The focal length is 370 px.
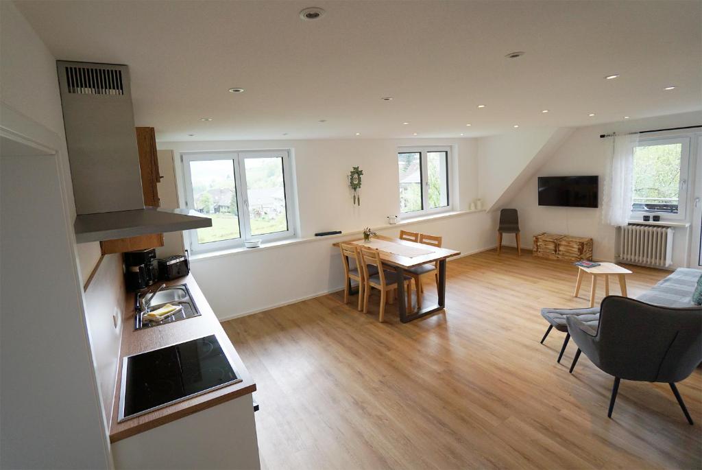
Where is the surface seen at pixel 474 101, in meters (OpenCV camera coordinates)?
(0.95, -1.03, 2.82)

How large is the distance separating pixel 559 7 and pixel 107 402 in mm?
2246

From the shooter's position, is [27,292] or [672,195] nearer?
[27,292]

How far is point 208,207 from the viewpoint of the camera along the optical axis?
467 centimetres

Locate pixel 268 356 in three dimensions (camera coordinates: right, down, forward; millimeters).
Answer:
(-813, 1194, 3598)

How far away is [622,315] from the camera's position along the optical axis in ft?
7.51

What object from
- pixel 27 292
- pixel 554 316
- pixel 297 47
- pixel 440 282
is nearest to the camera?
pixel 27 292

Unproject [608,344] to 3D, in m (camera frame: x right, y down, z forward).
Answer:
(1.70, 0.73, 2.42)

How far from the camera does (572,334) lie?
109 inches

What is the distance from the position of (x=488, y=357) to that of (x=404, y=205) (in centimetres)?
350

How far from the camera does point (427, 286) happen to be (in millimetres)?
5461

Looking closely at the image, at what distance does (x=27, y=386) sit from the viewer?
1122 millimetres

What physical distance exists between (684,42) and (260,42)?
6.09ft

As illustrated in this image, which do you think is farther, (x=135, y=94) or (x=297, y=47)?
(x=135, y=94)

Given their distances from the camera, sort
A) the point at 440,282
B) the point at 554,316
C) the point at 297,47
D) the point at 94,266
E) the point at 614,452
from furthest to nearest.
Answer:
the point at 440,282 → the point at 554,316 → the point at 614,452 → the point at 94,266 → the point at 297,47

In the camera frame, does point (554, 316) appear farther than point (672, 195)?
No

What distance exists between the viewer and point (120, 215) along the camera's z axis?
4.97 ft

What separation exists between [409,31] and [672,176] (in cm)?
585

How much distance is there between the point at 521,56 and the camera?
170 cm

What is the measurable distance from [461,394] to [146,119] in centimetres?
320

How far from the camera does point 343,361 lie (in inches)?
134

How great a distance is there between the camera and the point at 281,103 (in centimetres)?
246

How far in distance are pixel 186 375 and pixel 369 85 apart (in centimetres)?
184
